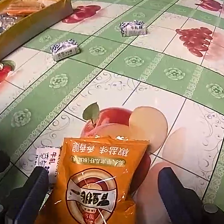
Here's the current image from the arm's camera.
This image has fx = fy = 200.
For the spot at (34, 170) and the small white wrapped candy @ (47, 157), whose distance to the camera is larger?
1: the small white wrapped candy @ (47, 157)
2: the spot at (34, 170)
Answer: 1
Please estimate how far the small white wrapped candy @ (47, 157) lies from the spot at (201, 124).
1: 10.7 inches
2: 2.4 inches
3: 5.1 inches
Answer: 3
Depth check: is the spot at (115, 20) in front of the spot at (5, 62) from the camera's point of view?
1: Yes
2: No
Answer: 2
How far from the camera would you say the tabletop @ (192, 84) is?
1: 7.5 inches
2: 14.0 inches
Answer: 1
The orange snack packet @ (97, 189) vs the spot at (171, 105), which is nearer the lens?
1: the spot at (171, 105)
2: the orange snack packet @ (97, 189)
Answer: 2
Am I right that the spot at (108, 187) is closer to the camera than the spot at (201, 124), or not?
1: Yes
2: No
Answer: 1
Estimate the camera's range to the spot at (220, 200).
1: 16.3 inches
2: 8.6 inches
3: 4.6 inches
Answer: 3
